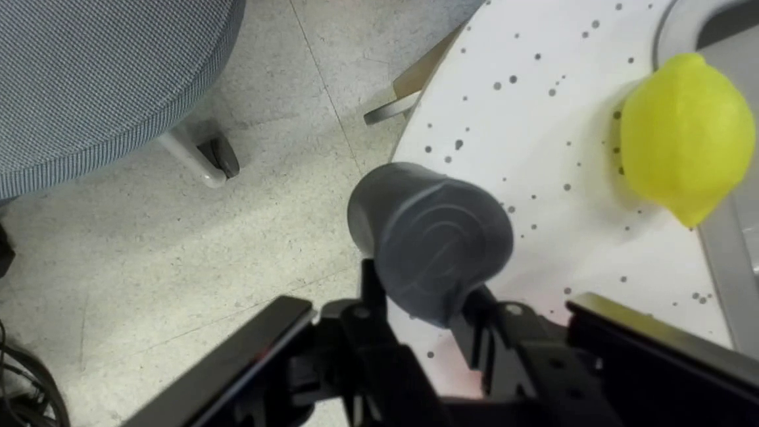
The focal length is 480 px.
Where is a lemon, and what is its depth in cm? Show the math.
Position in the image: (687, 117)
Edges: (634, 90), (734, 186)
Size in pixels = √((734 − 634)² + (186 − 90)²) = 139 px
True size ≈ 4.5 cm
Depth = focal length × true size ÷ size in pixels = 480 × 4.5 ÷ 139 = 15.5 cm
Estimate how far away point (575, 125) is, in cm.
18.7
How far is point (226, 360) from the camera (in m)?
0.103
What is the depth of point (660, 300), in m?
0.202
